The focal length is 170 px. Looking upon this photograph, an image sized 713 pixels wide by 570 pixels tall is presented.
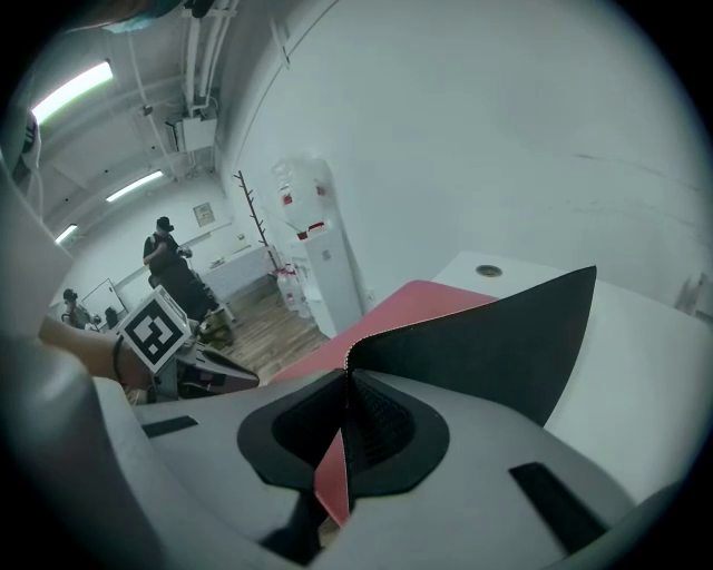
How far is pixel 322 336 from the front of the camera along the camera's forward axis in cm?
140.3

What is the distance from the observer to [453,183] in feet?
1.641

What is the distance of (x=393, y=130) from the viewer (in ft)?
1.741

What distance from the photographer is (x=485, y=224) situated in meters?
0.491

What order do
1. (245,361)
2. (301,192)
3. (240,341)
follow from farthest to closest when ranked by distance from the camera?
1. (240,341)
2. (245,361)
3. (301,192)

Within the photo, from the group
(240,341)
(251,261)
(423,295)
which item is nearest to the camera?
(423,295)

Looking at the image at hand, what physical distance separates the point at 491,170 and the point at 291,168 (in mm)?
944

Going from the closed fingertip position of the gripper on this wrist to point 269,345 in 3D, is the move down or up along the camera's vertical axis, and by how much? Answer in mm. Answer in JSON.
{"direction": "down", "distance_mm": 518}

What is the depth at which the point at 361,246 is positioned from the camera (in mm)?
1002

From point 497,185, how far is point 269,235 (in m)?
2.163

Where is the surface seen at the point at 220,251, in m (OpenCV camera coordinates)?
(-3.391, -0.864, 3.544)

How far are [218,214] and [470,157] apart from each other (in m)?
5.056

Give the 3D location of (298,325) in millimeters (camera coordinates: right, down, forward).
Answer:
(-567, 406, 1617)

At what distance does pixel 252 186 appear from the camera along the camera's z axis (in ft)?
5.798

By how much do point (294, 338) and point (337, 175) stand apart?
4.417ft

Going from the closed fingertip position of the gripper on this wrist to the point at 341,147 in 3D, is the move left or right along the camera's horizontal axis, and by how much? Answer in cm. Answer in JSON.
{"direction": "left", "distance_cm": 6.1}

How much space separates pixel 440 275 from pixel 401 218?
43.0cm

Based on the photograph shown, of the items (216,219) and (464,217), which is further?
(216,219)

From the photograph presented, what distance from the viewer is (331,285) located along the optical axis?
3.535ft

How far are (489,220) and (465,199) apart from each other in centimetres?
11.5

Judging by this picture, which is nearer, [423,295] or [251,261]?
[423,295]

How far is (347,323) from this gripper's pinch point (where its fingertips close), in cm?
116.1

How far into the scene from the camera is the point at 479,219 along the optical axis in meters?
0.498

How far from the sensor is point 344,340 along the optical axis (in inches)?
11.40

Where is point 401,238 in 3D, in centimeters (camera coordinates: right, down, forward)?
(22.6, -22.4, 77.9)

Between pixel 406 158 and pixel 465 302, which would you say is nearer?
pixel 465 302

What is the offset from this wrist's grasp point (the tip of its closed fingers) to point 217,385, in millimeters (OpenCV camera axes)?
(-168, 76, 54)
